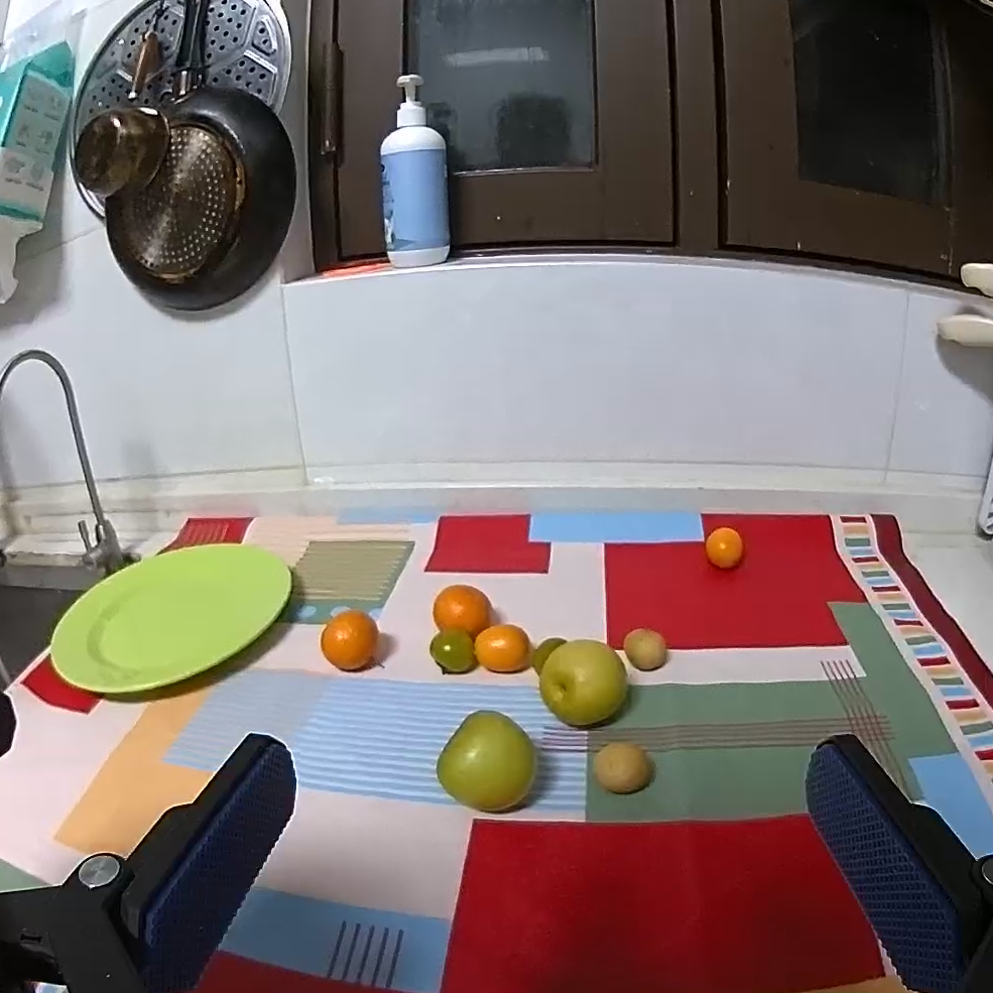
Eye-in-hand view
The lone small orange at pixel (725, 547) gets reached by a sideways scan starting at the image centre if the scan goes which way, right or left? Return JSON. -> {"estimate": "right"}
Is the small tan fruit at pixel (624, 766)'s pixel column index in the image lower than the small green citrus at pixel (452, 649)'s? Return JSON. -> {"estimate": "no"}
